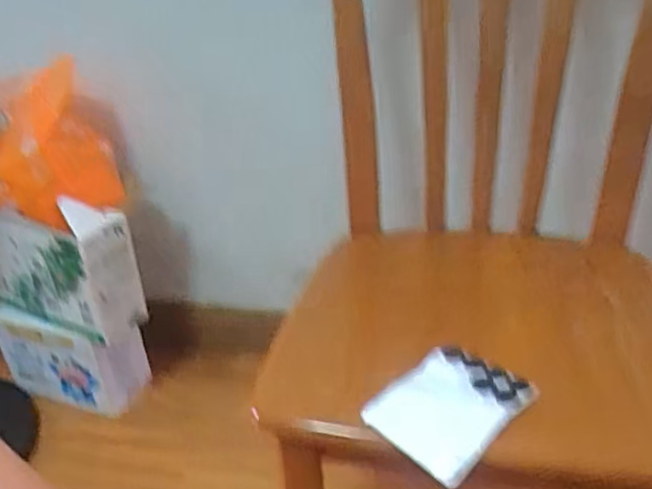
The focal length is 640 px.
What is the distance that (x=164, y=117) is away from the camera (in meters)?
1.019

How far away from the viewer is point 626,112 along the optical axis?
0.845 m

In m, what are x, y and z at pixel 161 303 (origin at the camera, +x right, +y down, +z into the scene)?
(-0.377, 0.136, 1.441)

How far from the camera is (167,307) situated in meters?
1.441

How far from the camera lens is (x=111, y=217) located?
105.7 centimetres

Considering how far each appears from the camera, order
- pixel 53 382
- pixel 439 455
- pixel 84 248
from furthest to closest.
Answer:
pixel 53 382 → pixel 84 248 → pixel 439 455

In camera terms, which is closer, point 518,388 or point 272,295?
point 518,388

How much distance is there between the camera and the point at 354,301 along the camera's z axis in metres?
1.027

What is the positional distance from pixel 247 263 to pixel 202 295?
0.142 m

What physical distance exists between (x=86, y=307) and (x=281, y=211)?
0.413m

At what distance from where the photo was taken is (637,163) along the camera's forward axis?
84.1cm

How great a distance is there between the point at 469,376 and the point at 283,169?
617mm

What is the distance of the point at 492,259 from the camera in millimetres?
892

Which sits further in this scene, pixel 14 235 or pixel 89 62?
pixel 14 235

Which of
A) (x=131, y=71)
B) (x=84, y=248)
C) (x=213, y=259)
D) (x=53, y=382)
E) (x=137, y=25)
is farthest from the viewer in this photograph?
(x=213, y=259)

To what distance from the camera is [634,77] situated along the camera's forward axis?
81.3cm

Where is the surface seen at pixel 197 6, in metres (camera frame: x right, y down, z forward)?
(-0.140, -0.258, 0.693)

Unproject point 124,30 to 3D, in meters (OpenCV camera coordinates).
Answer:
(-0.269, -0.286, 0.846)

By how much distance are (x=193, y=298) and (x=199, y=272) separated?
83mm

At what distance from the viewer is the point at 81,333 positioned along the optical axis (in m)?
1.148

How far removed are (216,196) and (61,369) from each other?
1.493 ft

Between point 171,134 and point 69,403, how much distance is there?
588 mm

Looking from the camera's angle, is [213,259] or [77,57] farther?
[213,259]
